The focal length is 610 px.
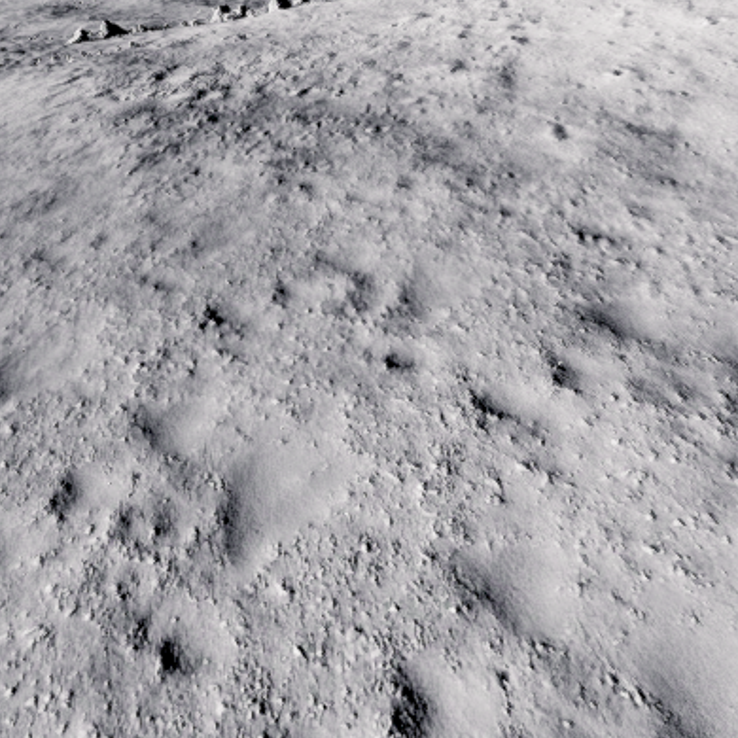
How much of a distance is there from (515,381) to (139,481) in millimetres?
4468

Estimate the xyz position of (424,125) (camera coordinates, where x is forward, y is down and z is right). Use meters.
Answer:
(14.06, -5.67, 1.24)

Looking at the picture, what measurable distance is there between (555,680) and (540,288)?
17.2ft

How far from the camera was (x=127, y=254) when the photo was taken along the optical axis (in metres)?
10.1

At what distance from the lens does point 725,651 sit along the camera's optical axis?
16.6 feet

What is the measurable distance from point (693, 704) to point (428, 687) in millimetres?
1924

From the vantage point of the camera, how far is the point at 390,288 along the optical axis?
354 inches

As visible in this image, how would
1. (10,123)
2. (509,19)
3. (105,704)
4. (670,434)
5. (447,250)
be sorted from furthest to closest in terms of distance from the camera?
1. (509,19)
2. (10,123)
3. (447,250)
4. (670,434)
5. (105,704)

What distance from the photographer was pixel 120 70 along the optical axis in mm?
24957

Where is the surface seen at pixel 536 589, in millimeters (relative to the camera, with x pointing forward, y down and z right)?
(5482, 1901, 1423)

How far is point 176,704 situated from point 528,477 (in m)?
3.84

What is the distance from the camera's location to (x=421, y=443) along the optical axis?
6.72 metres

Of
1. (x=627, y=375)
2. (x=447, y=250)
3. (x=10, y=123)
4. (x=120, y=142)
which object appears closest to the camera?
(x=627, y=375)

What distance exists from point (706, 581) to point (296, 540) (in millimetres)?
3583

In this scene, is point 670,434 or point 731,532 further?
point 670,434

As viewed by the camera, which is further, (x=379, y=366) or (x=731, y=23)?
(x=731, y=23)

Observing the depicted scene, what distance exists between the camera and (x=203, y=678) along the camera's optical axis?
499cm

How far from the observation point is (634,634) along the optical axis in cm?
518

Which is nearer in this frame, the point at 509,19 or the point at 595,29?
the point at 595,29

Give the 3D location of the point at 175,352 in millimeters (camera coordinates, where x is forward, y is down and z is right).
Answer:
(8031, -230, -2665)

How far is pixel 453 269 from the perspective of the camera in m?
9.23

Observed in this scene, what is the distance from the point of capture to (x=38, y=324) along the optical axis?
340 inches

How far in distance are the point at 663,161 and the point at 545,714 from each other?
9.83 meters
